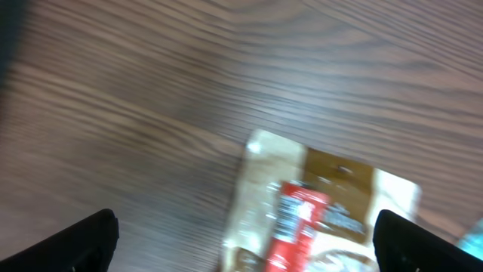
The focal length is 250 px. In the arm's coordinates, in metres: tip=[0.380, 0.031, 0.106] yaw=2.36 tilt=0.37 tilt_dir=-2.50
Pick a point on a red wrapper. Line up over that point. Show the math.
Red wrapper: at (303, 203)
Going straight down, the gripper lands at: (233, 164)
Error right in the picture ≈ 0.050 m
Error up in the picture ≈ -0.022 m
Picture right, in the arm's axes = (cos(yaw), sin(yaw)) = (cos(2.36), sin(2.36)) = (-0.710, 0.704)
Picture up, in the arm's axes = (-sin(yaw), cos(yaw)) = (-0.704, -0.710)
Move = error right · picture right + error up · picture up = 0.050 · (-0.710, 0.704) + (-0.022) · (-0.704, -0.710) = (-0.020, 0.051) m
New position = tip + move = (0.380, 0.031) + (-0.020, 0.051) = (0.360, 0.082) m
Distance to move = √((-0.020)² + 0.051²) = 0.055 m
Lined up already (within 0.02 m)? 0.055 ≥ 0.02, so no
